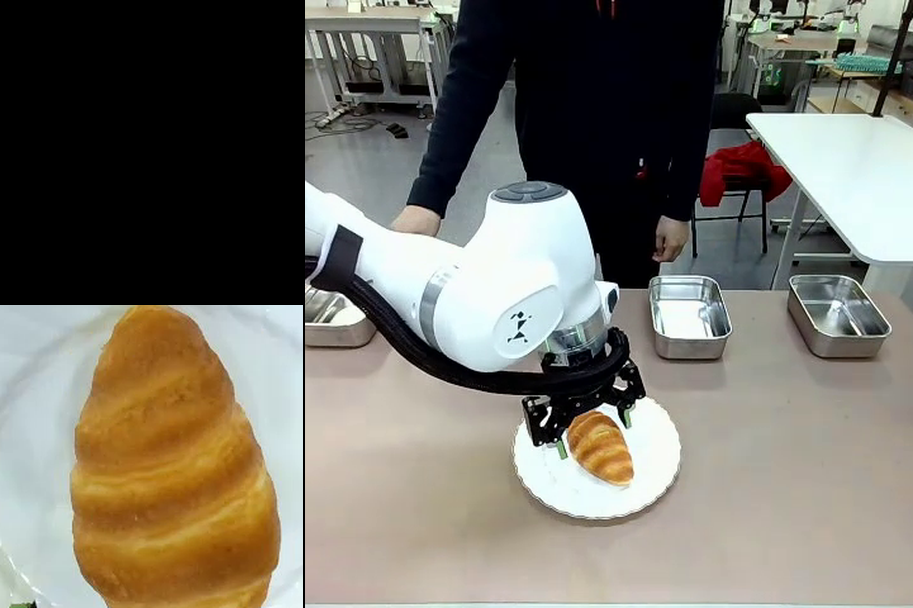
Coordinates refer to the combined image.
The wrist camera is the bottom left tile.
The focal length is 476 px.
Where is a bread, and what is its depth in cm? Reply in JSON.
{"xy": [174, 486], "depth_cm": 13.4}
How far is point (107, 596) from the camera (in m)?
0.151
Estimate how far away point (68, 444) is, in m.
0.160
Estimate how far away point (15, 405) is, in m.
0.148
